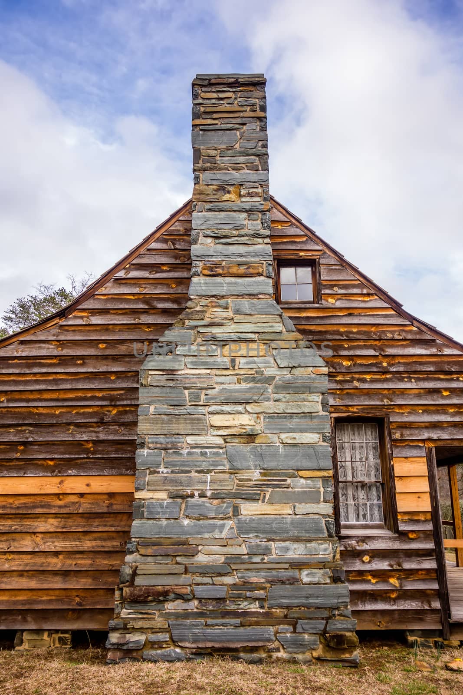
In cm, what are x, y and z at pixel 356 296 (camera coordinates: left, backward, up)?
(-181, -622, 75)

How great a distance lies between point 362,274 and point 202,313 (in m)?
2.75

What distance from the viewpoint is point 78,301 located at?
20.0 feet

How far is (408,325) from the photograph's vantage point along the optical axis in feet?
19.9

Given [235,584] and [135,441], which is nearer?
[235,584]

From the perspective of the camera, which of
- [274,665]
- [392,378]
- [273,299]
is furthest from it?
[392,378]

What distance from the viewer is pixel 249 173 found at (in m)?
5.36

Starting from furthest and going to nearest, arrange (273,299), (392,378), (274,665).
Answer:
1. (392,378)
2. (273,299)
3. (274,665)

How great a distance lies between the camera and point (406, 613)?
526 centimetres

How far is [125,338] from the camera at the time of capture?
19.5ft

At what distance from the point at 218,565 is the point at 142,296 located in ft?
12.1

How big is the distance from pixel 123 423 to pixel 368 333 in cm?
360

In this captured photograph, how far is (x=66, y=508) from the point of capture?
5.48m

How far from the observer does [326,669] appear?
3.84m

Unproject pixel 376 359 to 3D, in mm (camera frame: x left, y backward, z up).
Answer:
(-2021, -5949, -172)

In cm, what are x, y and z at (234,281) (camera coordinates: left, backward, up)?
(-4, -501, 78)

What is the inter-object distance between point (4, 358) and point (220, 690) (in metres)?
4.64

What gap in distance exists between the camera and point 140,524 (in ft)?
14.0

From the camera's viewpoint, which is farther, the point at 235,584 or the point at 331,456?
the point at 331,456

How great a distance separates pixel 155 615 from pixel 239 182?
190 inches

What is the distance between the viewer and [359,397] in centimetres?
582

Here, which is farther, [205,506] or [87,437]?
[87,437]

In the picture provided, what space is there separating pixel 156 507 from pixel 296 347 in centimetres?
222
